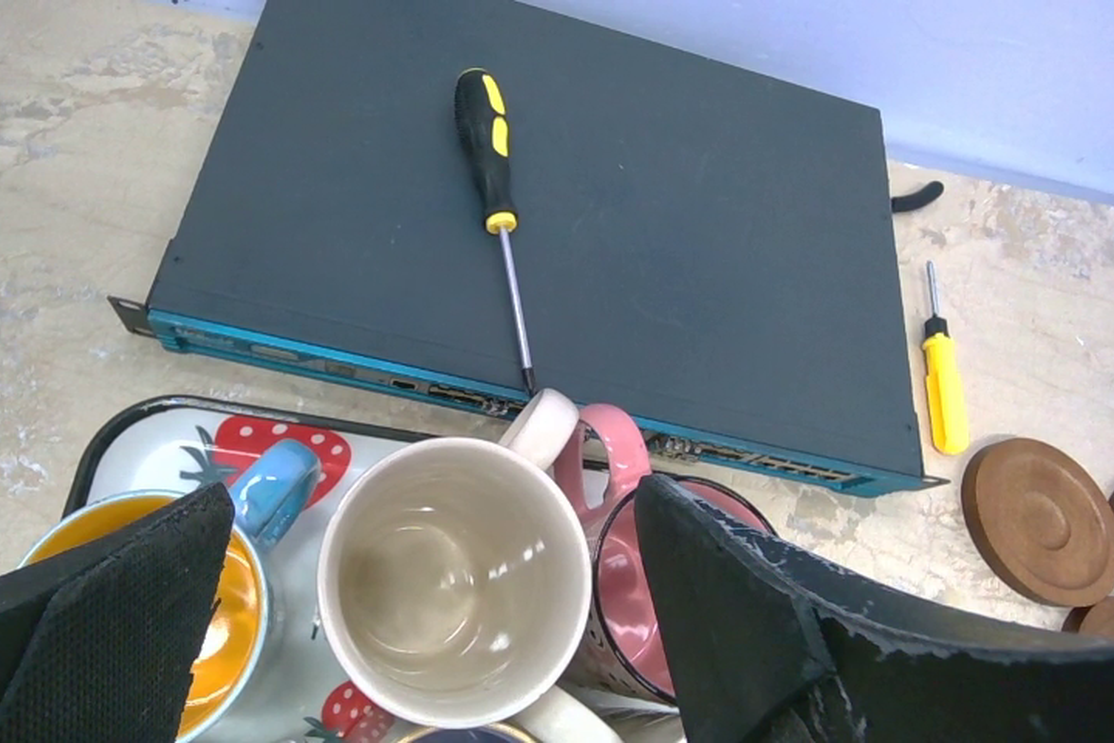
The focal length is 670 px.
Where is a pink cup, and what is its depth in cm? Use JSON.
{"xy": [619, 664], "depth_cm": 23.4}
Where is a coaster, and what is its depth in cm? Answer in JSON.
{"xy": [1038, 517], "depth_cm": 43.5}
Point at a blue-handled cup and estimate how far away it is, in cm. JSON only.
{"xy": [273, 488], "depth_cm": 25.5}
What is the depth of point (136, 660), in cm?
10.3
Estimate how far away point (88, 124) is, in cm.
40.7
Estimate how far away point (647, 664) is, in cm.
24.6
